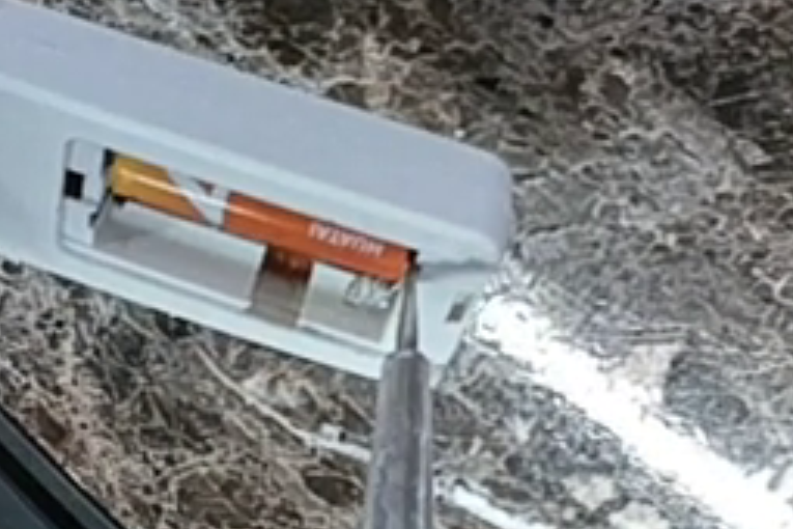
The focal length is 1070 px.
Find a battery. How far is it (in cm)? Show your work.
Location: (144, 185)
Endpoints: (108, 172), (410, 271)
Apparent size = √((410 − 108)² + (271 − 172)²) = 318 px
Real size ≈ 4.4 cm
Distance from the camera = focal length × real size / apparent size = 1070 × 4.4 / 318 = 14.8 cm
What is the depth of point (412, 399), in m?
0.120
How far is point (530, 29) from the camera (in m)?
0.212
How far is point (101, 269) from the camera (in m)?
0.153
